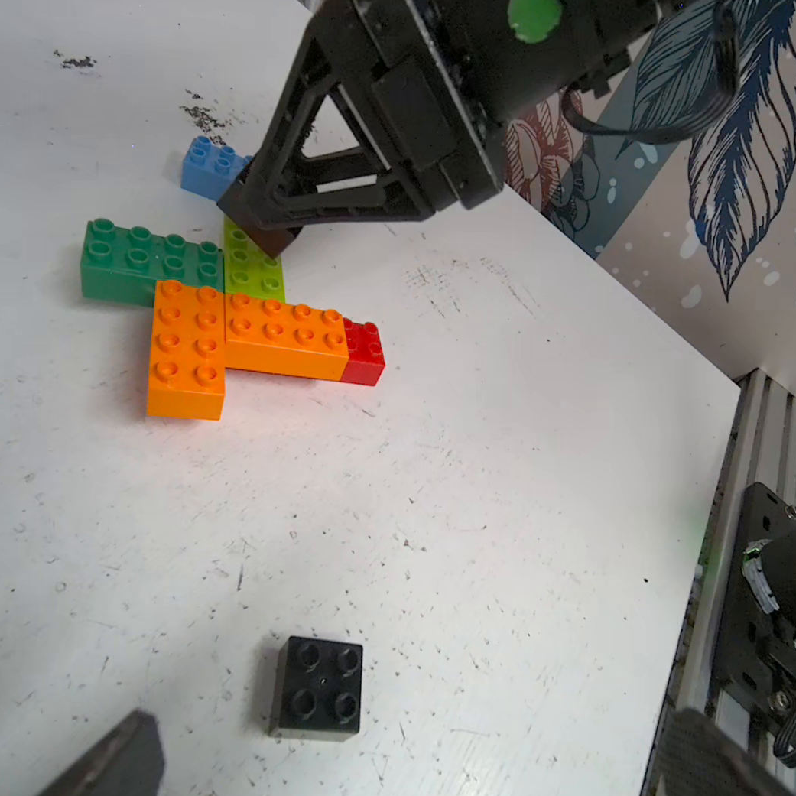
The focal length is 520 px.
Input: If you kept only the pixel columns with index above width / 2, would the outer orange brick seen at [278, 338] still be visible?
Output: no
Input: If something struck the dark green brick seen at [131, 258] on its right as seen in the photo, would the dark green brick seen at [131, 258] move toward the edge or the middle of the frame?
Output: the edge
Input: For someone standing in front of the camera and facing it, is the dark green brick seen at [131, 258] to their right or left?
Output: right
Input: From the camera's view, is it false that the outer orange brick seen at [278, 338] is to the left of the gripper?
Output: no
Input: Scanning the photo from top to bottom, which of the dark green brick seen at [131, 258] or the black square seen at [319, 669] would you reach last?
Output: the black square
